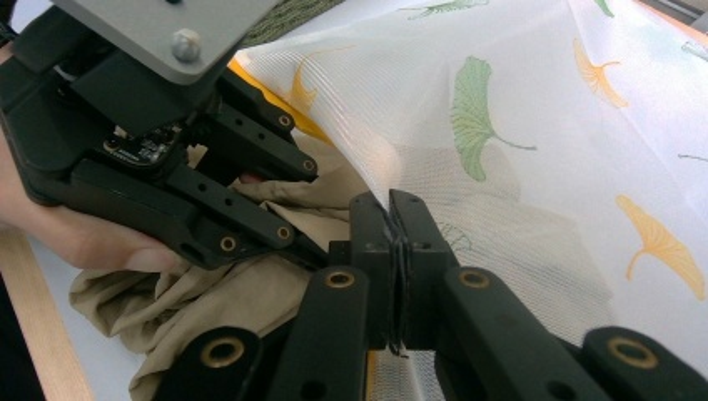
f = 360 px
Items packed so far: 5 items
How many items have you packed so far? I have packed 5 items so far.
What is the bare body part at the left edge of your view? It is a person's hand.
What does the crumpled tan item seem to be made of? Fabric
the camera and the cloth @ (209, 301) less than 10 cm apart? No
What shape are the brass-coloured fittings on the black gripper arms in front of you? Round
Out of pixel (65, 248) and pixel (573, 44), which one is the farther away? Farther: pixel (573, 44)
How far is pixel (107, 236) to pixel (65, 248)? My estimate is 1.4 cm.
